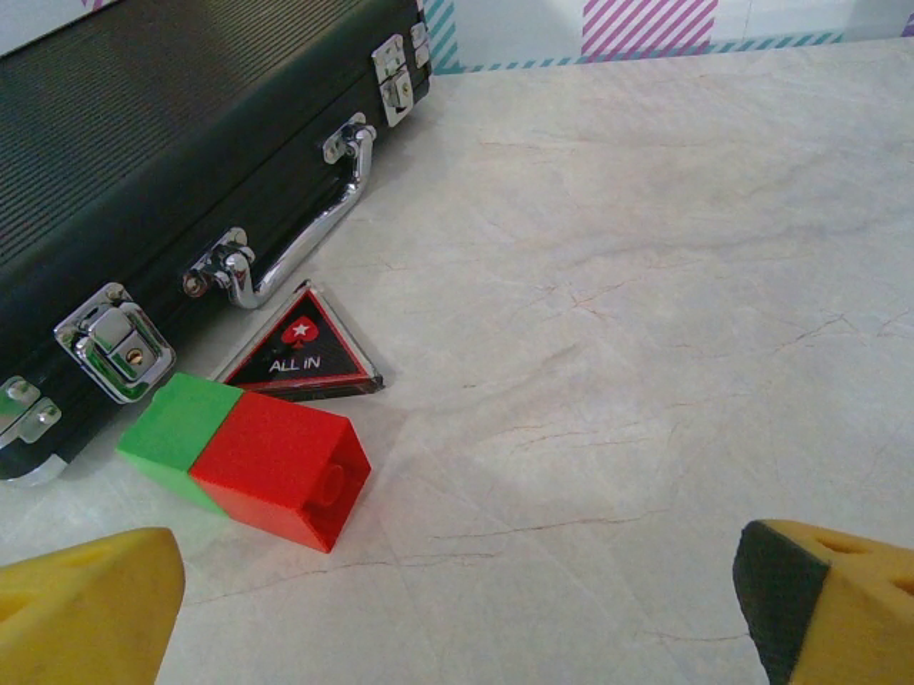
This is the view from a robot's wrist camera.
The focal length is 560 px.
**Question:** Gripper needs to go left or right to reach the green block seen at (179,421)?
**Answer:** From what I can see, left.

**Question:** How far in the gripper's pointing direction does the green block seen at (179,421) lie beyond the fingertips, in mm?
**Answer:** Something like 78 mm.

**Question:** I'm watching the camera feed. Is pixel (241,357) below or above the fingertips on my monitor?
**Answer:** In the shot, pixel (241,357) is above the fingertips.

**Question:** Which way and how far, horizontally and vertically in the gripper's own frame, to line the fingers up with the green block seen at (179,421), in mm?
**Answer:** It's 87 mm left and 26 mm down.

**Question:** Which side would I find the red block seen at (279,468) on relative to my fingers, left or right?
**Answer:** Left, I think.

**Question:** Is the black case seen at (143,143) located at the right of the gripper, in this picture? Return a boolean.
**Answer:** False

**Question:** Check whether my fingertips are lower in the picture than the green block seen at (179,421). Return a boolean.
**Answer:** True.

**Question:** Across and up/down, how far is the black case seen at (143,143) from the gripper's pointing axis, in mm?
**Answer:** You'd move 121 mm left and 47 mm up.

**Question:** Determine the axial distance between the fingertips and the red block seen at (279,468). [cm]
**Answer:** 6.0 cm along the approach axis.

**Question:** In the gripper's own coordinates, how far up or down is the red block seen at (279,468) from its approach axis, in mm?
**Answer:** It's 30 mm down.

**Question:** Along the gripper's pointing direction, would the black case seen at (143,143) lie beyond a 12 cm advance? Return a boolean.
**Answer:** True

